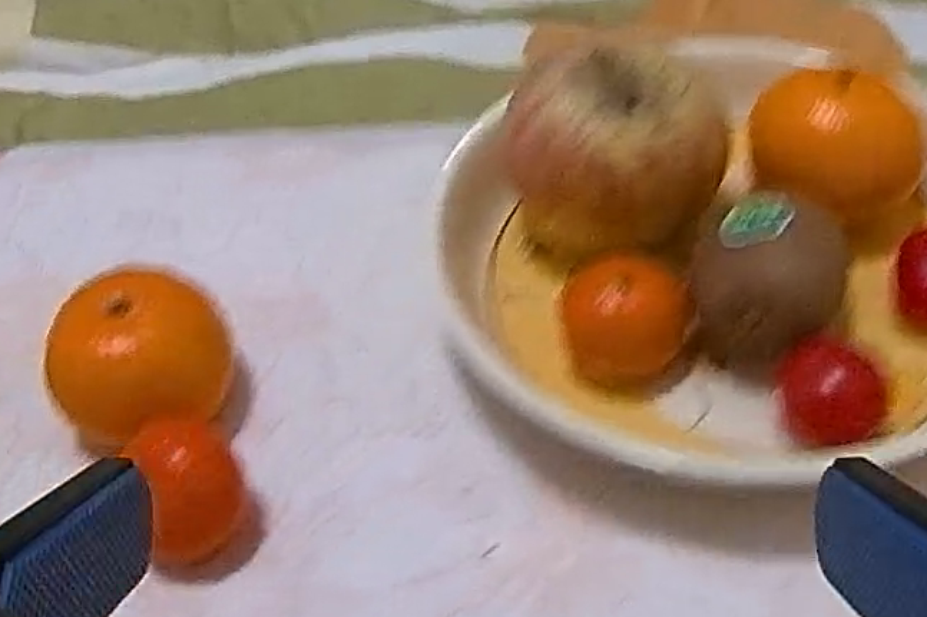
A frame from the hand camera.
(1) Suppose the picture is shown in a mirror. Does the kiwi then appear on the right?
Solution: no
(2) Which side should I shove the kiwi from, left or right, so it slides out of the frame across the closer side edge?
Solution: left
(3) With the gripper at the image centre, which of its sides is less likely to bump the cream plate located at (702, 411), right or left?
Solution: left
